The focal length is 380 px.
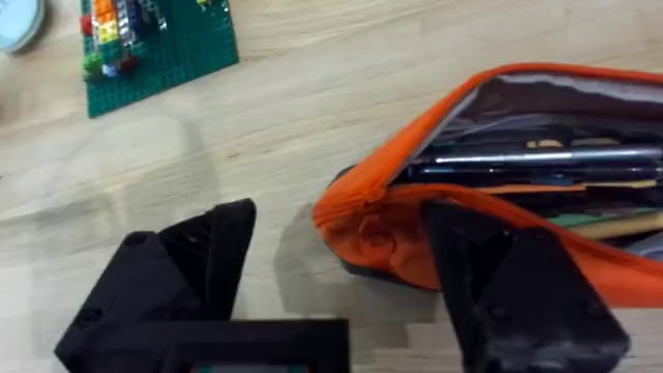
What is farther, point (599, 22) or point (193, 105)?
point (193, 105)

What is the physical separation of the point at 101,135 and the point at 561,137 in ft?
1.254

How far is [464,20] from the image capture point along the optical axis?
11.43 inches

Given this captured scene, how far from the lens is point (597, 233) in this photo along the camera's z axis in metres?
0.214

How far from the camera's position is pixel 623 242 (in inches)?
8.28

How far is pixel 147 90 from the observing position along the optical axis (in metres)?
0.352

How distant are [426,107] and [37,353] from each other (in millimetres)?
388

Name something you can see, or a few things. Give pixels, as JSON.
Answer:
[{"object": "orange bag", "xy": [394, 233]}]

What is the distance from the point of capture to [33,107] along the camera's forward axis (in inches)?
15.33

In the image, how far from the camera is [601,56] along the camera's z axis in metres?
0.260

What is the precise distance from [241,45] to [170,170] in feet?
0.420

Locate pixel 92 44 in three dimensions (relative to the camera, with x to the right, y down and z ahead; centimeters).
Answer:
(-24.4, -13.8, 38.0)

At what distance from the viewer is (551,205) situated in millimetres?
215

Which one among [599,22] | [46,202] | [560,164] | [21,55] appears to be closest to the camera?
[560,164]

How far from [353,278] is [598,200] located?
0.520ft

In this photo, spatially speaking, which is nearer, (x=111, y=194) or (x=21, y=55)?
(x=111, y=194)

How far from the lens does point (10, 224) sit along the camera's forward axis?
36.6cm

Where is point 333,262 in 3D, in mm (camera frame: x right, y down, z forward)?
(-2, 60, 279)
